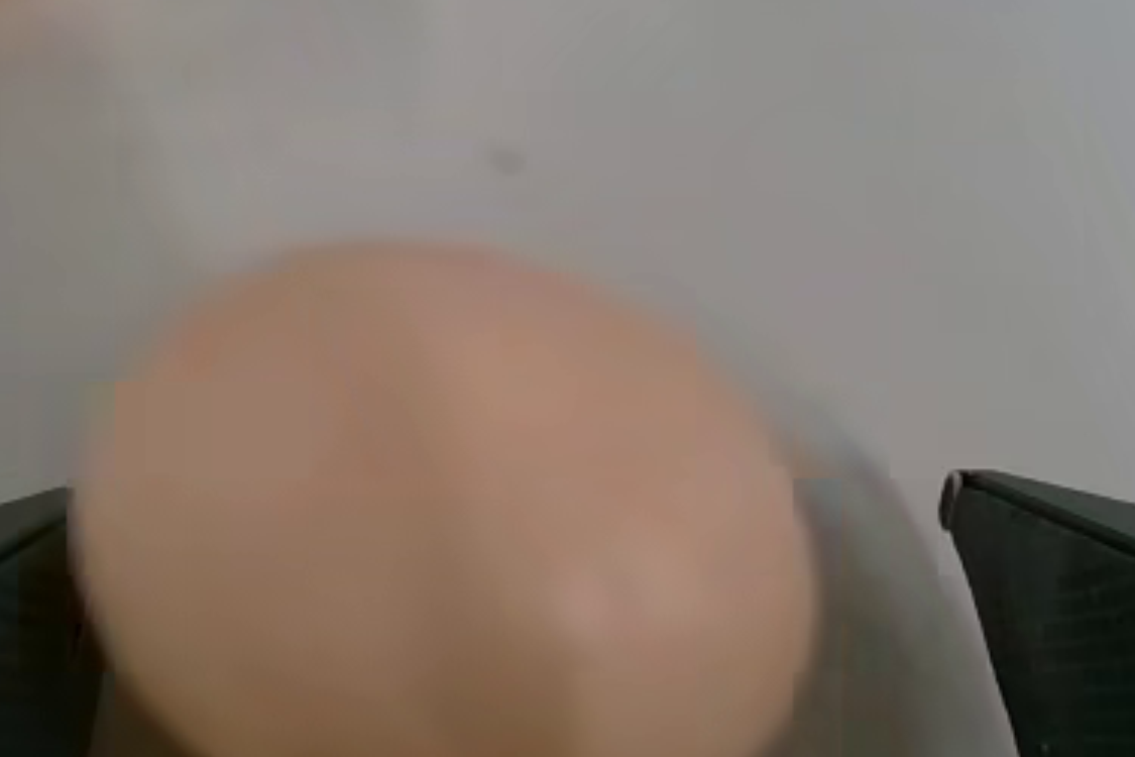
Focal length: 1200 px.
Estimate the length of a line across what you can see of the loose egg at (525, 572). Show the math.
Physical span ≈ 5.9 cm
Edge pixels: (87, 453), (808, 650)
Span in pixels = √((808 - 87)² + (650 - 453)²) = 747 px
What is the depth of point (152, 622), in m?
0.079
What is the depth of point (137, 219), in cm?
12.8
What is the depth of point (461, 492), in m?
0.074
